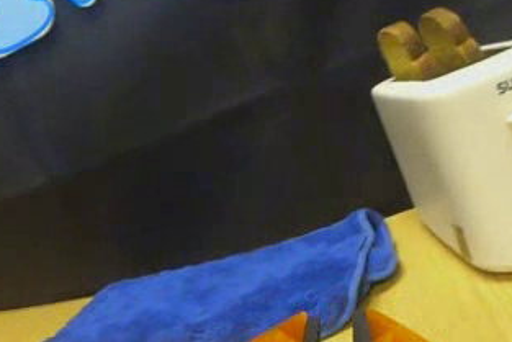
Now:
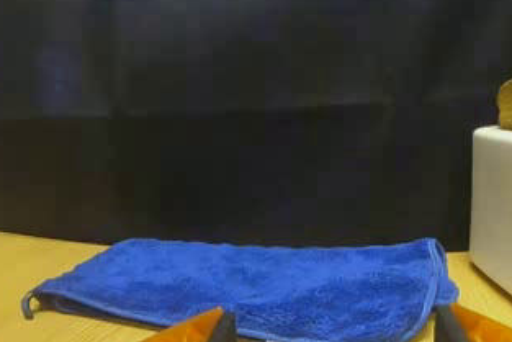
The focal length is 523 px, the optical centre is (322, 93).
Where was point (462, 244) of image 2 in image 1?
[406, 202]
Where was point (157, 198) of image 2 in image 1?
[121, 240]
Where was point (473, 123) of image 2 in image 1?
[371, 81]
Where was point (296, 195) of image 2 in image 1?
[240, 200]
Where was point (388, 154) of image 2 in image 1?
[309, 136]
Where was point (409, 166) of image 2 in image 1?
[335, 141]
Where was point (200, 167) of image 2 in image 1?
[144, 201]
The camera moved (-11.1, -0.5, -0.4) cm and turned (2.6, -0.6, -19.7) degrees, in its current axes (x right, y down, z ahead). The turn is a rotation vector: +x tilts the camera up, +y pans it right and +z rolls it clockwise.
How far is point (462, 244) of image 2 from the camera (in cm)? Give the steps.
Match in image 1: (406, 202)
Lens distortion: too large to triangulate
Depth ~ 62.3 cm
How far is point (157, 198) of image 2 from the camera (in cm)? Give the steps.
Match in image 1: (121, 240)
Lens distortion: too large to triangulate
Depth ~ 61.6 cm
